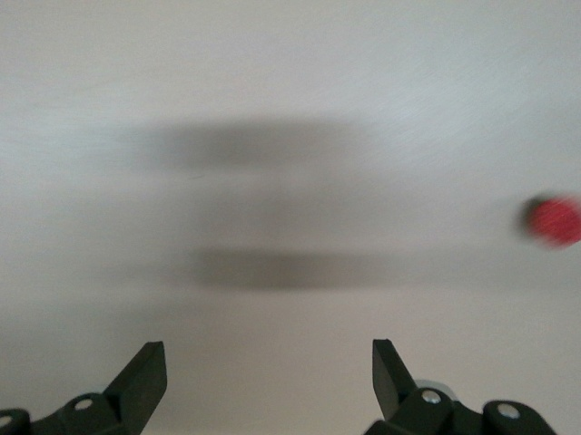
> Find the depth of the surface at (521,277).
A: 9.6 inches
B: 20.8 inches
C: 14.1 inches
A
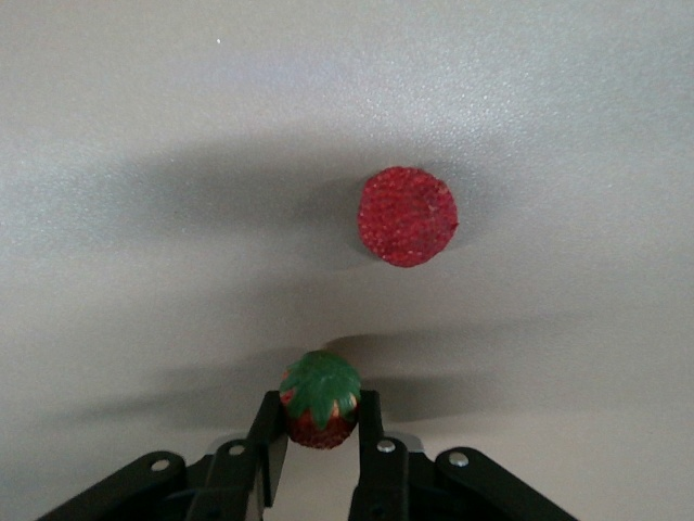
> Find the depth of the surface at (470,40).
A: 3.4 inches
B: 5.0 inches
B
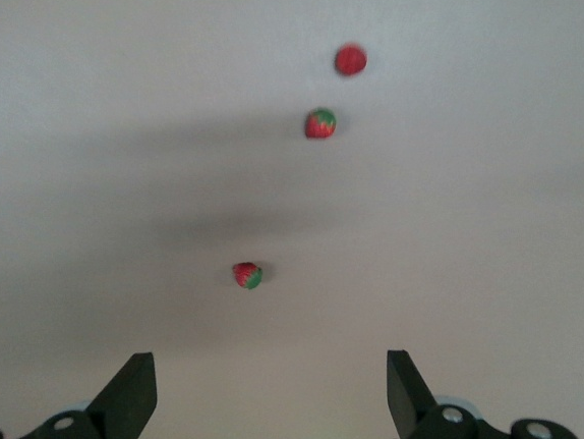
> Find the depth of the surface at (389,15).
A: 16.1 inches
B: 8.1 inches
A
